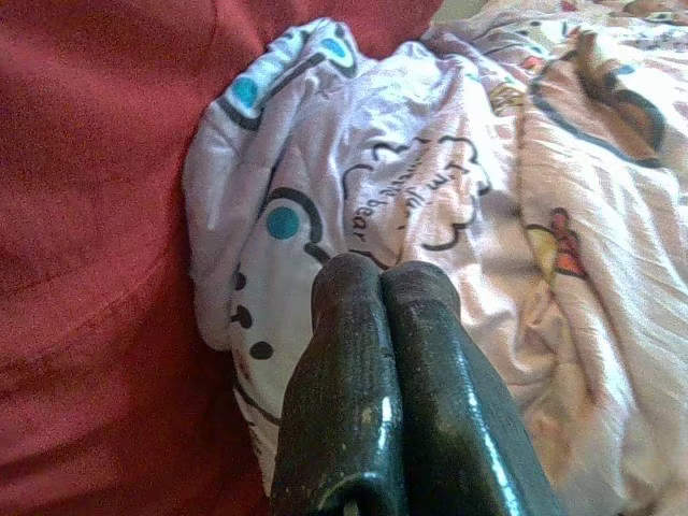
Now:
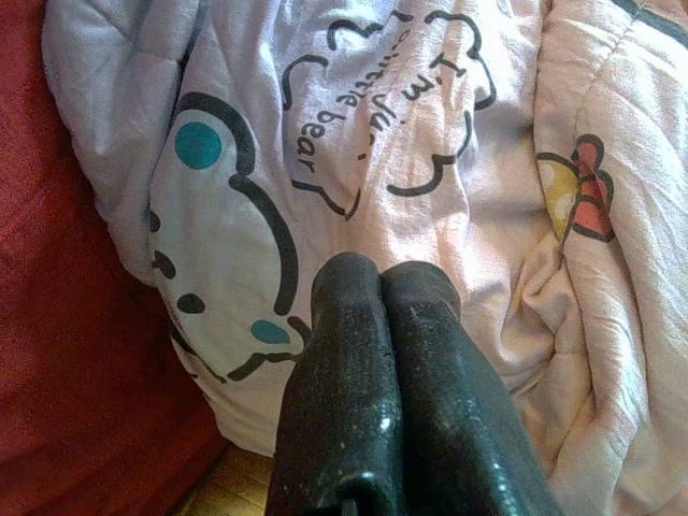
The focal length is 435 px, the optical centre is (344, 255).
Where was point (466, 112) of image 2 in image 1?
[472, 196]
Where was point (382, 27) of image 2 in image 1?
[408, 147]
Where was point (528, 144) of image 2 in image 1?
[518, 221]
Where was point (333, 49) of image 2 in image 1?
[376, 161]
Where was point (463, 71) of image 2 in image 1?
[468, 171]
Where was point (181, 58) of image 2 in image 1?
[273, 167]
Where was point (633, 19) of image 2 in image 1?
[577, 139]
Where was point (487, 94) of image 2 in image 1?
[485, 185]
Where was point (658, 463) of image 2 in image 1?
[651, 448]
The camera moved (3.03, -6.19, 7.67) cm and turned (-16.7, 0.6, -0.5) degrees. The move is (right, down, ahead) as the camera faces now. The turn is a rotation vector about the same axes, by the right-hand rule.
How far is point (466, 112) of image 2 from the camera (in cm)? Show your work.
In image 1: (472, 196)
Lens distortion: small
Corrected for the turn = (472, 196) rotated by (16.7, -0.6, 0.5) degrees = (479, 59)
Parallax in y = 59 - 112 = -53 px
Pixels from centre = 59 - 255 = -196 px
Depth = (focal length * move down - pixels from centre * move ahead) / parallax = (435 * (-6.19) - (-196) * 7.67) / (-53) = (-2692.65 - (-1503.32)) / (-53) = -1189.33 / (-53) = 22.4 cm
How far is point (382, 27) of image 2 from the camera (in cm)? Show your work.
In image 1: (408, 147)
Lens distortion: small
Corrected for the turn = (408, 147) rotated by (16.7, -0.6, 0.5) degrees = (413, -2)
Parallax in x = 413 - 382 = 31 px
Pixels from centre = 413 - 344 = 69 px
Depth = (focal length * move right - pixels from centre * move ahead) / parallax = (435 * 3.03 - 69 * 7.67) / 31 = (1318.05 - 529.23) / 31 = 788.82 / 31 = 25.4 cm
